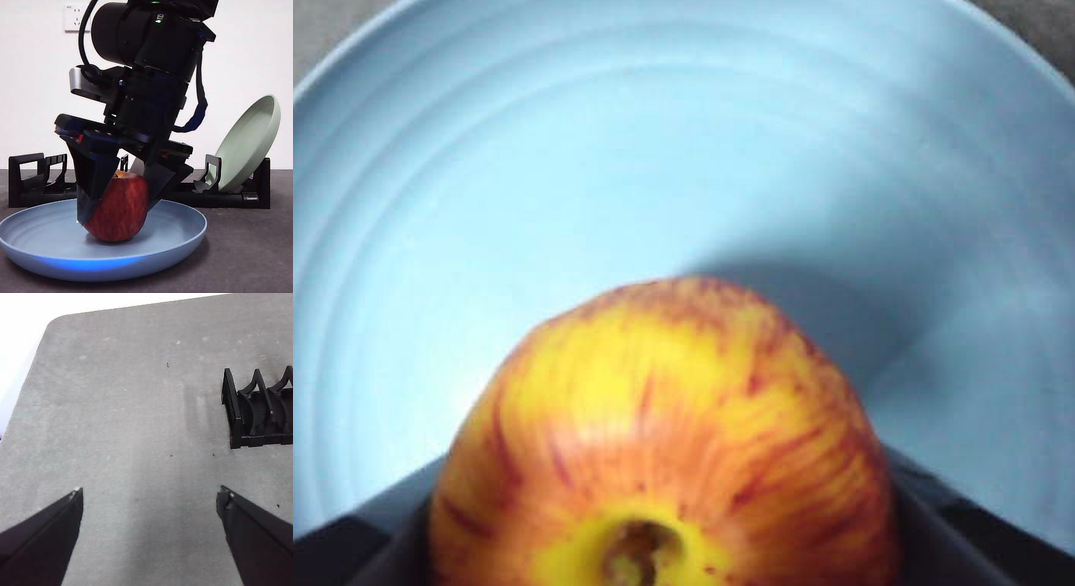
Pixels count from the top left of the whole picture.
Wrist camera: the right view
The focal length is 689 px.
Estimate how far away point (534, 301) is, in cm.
15.6
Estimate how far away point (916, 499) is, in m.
0.103
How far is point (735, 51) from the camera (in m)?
0.138
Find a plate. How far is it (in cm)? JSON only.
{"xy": [627, 139], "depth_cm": 14.9}
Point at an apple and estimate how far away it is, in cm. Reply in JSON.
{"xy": [660, 490], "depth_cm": 8.1}
